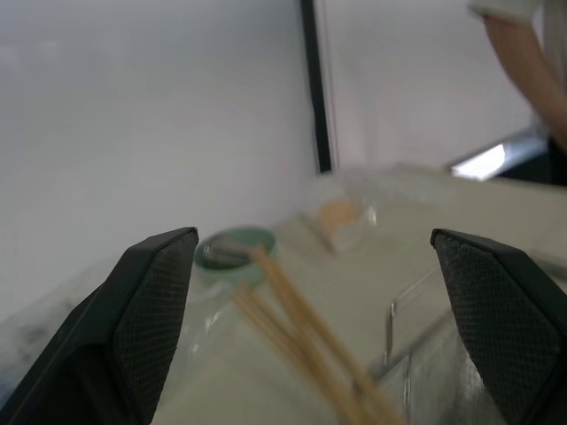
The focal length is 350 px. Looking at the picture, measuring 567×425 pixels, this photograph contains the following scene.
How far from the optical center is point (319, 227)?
62.2cm

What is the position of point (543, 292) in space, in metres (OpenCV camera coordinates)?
(0.049, 0.015, 0.065)

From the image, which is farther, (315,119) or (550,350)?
(315,119)

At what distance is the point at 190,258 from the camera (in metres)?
0.10

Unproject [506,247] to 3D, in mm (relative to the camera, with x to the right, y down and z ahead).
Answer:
(51, 8, 79)

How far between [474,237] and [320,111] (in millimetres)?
892

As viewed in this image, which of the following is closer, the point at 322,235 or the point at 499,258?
the point at 499,258

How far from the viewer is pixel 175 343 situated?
0.08 metres

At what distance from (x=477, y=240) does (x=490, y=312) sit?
18 mm

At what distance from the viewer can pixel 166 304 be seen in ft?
0.26

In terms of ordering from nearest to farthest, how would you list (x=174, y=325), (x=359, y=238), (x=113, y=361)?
(x=113, y=361) → (x=174, y=325) → (x=359, y=238)

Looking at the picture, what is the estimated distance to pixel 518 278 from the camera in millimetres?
69

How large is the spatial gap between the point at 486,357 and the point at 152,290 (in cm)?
7.4

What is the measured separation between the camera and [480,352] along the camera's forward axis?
0.08m

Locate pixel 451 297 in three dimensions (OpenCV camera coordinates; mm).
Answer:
(46, 23, 96)

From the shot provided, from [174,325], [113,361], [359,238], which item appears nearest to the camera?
[113,361]

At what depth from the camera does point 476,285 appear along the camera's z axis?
0.08m

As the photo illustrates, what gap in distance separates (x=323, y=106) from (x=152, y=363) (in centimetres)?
92.9

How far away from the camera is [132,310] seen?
6.3 cm

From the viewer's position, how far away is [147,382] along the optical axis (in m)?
0.07

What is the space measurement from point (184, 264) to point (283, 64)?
84.1cm

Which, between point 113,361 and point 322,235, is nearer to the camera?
point 113,361

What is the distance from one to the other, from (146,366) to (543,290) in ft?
0.25
